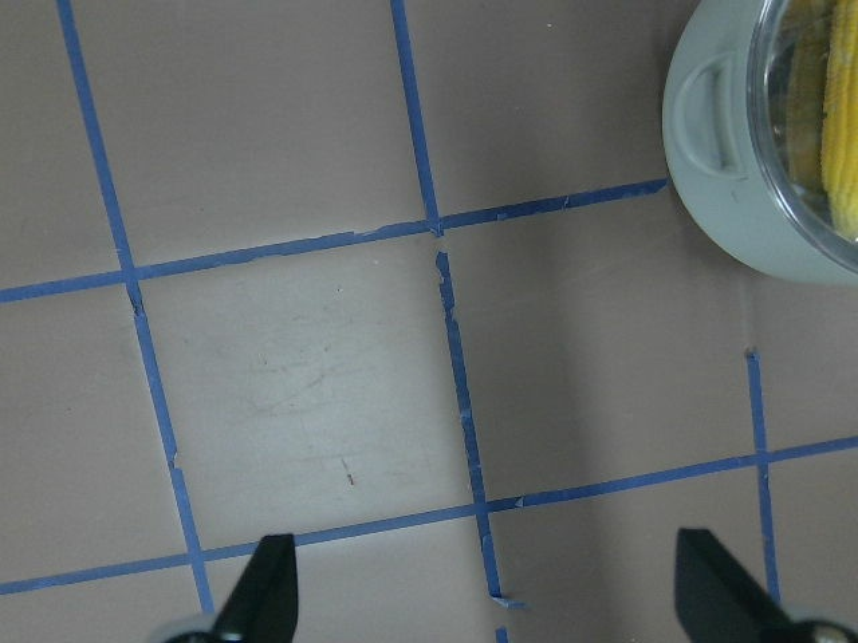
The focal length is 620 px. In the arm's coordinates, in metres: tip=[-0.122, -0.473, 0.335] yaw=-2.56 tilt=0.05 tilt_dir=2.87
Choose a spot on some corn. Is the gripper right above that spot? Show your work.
Corn: at (838, 164)
Spot straight below the gripper: (434, 334)
Offset right in the image ~ 0.265 m
Offset up in the image ~ 0.124 m
Image right, in the arm's axes = (cos(yaw), sin(yaw)) = (cos(-2.56), sin(-2.56)) = (-0.836, -0.549)
Image up, in the arm's axes = (-sin(yaw), cos(yaw)) = (0.549, -0.836)
Move = offset right * image right + offset up * image up = 0.265 * (-0.836, -0.549) + 0.124 * (0.549, -0.836) = (-0.153, -0.249) m
Goal = tip + move = (-0.122, -0.473) + (-0.153, -0.249) = (-0.275, -0.722) m
Length of the move = sqrt((-0.153)**2 + (-0.249)**2) = 0.292 m
Lined up (within 0.02 m)? 0.292 >= 0.02, so no
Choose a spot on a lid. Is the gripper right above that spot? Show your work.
Lid: at (799, 60)
Spot straight below the gripper: (434, 334)
Offset right in the image ~ 0.243 m
Offset up in the image ~ 0.193 m
Image right, in the arm's axes = (cos(yaw), sin(yaw)) = (cos(-2.56), sin(-2.56)) = (-0.836, -0.549)
Image up, in the arm's axes = (-sin(yaw), cos(yaw)) = (0.549, -0.836)
Move = offset right * image right + offset up * image up = 0.243 * (-0.836, -0.549) + 0.193 * (0.549, -0.836) = (-0.097, -0.295) m
Goal = tip + move = (-0.122, -0.473) + (-0.097, -0.295) = (-0.219, -0.768) m
Length of the move = sqrt((-0.097)**2 + (-0.295)**2) = 0.311 m
Lined up (within 0.02 m)? 0.311 >= 0.02, so no
